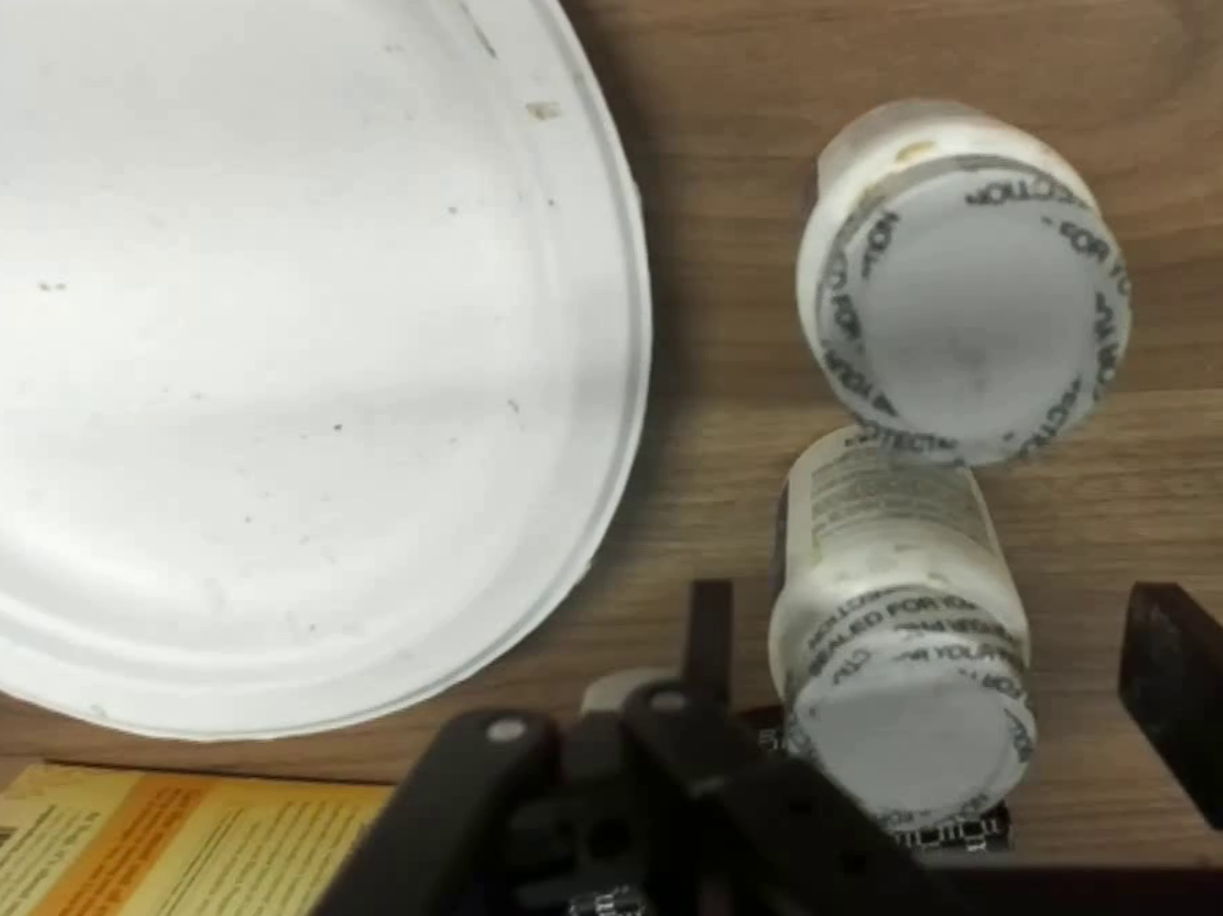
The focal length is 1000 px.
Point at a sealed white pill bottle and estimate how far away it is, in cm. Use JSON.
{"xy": [903, 633], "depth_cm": 15.0}
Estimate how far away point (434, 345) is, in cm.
22.1
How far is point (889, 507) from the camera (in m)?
0.179
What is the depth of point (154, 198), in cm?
21.1
